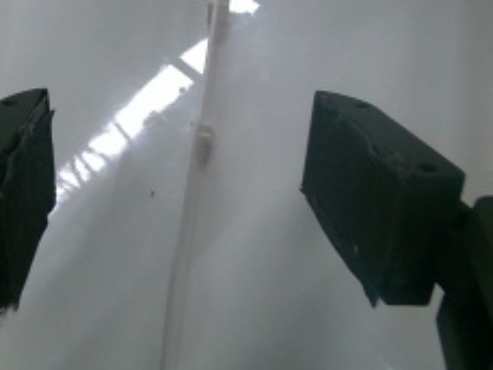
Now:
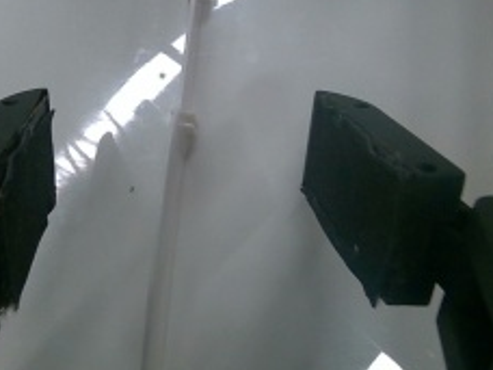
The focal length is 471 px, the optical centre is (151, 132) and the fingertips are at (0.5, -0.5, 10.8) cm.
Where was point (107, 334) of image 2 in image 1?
[123, 333]
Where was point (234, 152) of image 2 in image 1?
[248, 161]
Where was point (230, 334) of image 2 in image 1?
[239, 335]
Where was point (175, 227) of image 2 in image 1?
[191, 230]
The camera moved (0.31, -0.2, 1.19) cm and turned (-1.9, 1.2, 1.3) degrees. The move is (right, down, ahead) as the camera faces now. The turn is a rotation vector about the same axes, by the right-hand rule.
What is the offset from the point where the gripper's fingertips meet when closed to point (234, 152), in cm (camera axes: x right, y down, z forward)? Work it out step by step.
Same point in image 1: (248, 161)
Lens distortion: small
Corrected for the turn = (248, 161) rotated by (1.9, -1.2, -1.3) degrees = (238, 143)
Shift in y = 143 - 152 = -9 px, too small to triangulate
Estimated depth ≈ 12.9 cm
Right of the camera = (x - centre x) * depth / focal length = (234 - 151) * 12.9 / 471 = 2.3 cm
Down from the camera = (y - centre y) * depth / focal length = (152 - 132) * 12.9 / 471 = 0.5 cm
Offset = (right, down, depth) - fingertips = (2.3, 0.5, 12.9) - (0.5, -0.5, 10.8) = (1.8, 1.0, 2.1) cm
Would closing now pinch that exact spot? no
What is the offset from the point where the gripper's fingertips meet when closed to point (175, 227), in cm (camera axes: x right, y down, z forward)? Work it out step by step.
Same point in image 1: (191, 230)
Lens distortion: small
Corrected for the turn = (191, 230) rotated by (1.9, -1.2, -1.3) degrees = (183, 213)
Shift in y = 213 - 227 = -14 px
Pixels from centre = 213 - 132 = 81 px
Depth = (focal length * move down - pixels from centre * move ahead) / shift = (471 * (-0.2) - 81 * 1.19) / (-14) = (-94.2 - 96.39) / (-14) = -190.59 / (-14) = 13.6 cm
Right of the camera = (x - centre x) * depth / focal length = (175 - 151) * 13.6 / 471 = 0.7 cm
Down from the camera = (y - centre y) * depth / focal length = (227 - 132) * 13.6 / 471 = 2.7 cm
Offset = (right, down, depth) - fingertips = (0.7, 2.7, 13.6) - (0.5, -0.5, 10.8) = (0.2, 3.2, 2.8) cm
Would closing now pinch that exact spot? no
